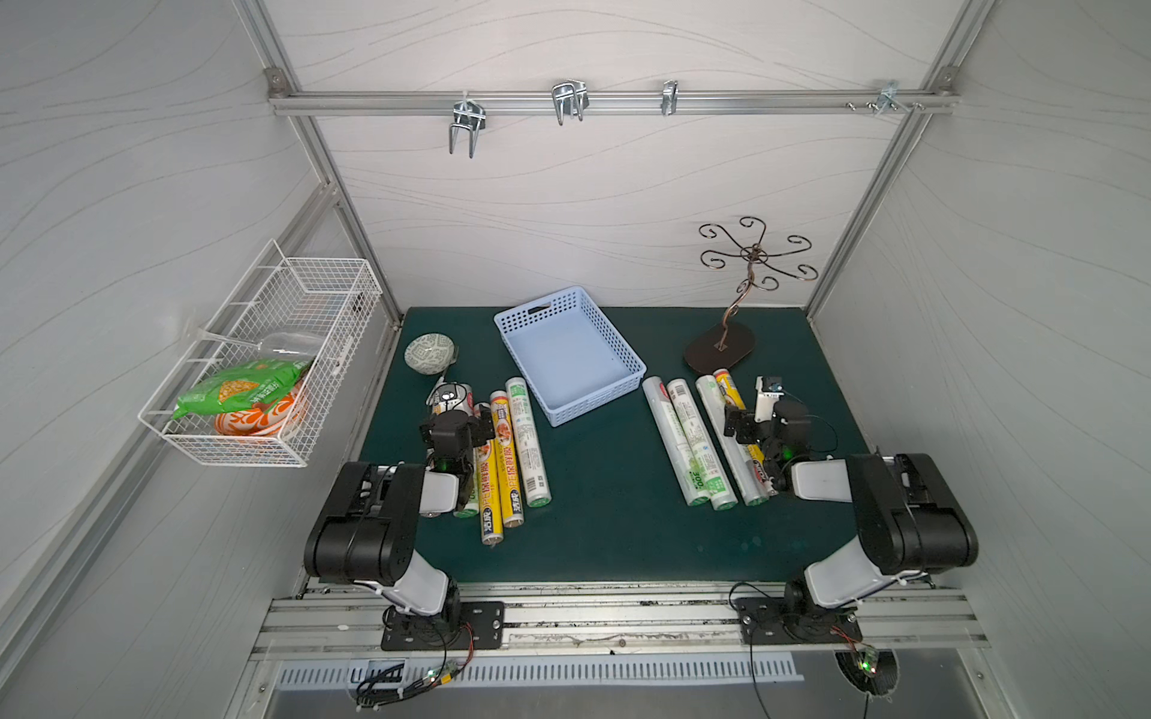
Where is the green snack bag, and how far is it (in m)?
(253, 384), 0.554 m
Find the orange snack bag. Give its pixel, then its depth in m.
(264, 419), 0.635 m
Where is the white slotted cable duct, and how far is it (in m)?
(319, 676), 0.700 m
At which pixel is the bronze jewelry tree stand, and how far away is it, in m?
(723, 344), 1.134 m
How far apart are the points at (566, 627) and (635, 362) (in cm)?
55.4
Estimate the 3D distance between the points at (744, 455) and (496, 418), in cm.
53.8
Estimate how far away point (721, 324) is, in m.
1.055
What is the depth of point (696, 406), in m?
1.000
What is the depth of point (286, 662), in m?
0.714
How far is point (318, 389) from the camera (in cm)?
63.3
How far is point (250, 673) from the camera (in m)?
0.708
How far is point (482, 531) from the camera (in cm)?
82.2
